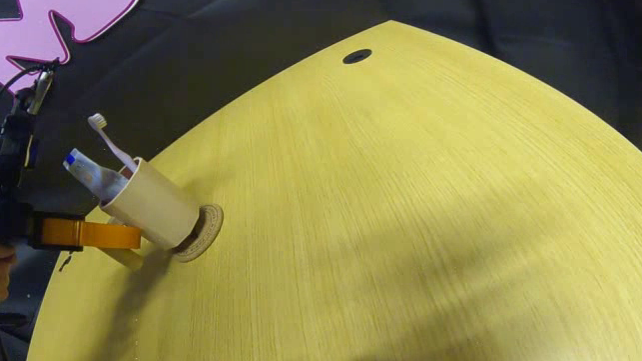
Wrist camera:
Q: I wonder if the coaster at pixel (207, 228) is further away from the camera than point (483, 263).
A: Yes.
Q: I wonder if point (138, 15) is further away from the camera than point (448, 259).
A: Yes.
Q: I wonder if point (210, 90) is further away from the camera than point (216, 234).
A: Yes.
